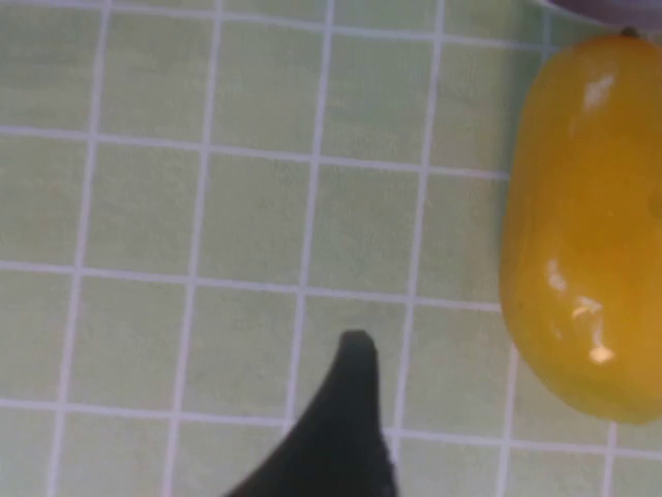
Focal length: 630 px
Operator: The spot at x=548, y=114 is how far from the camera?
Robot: Somewhere near 20.4 cm.
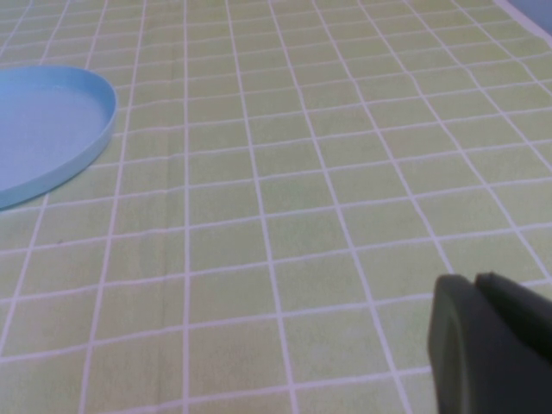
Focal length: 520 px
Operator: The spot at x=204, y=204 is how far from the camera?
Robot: Somewhere near 35.1 cm.
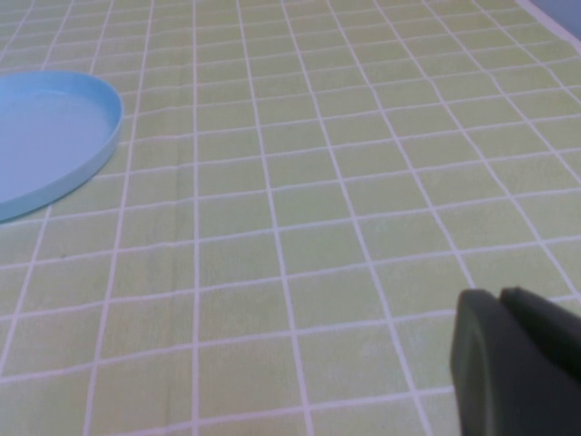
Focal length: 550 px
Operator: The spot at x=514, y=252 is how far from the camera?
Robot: Somewhere near 31.3 cm.
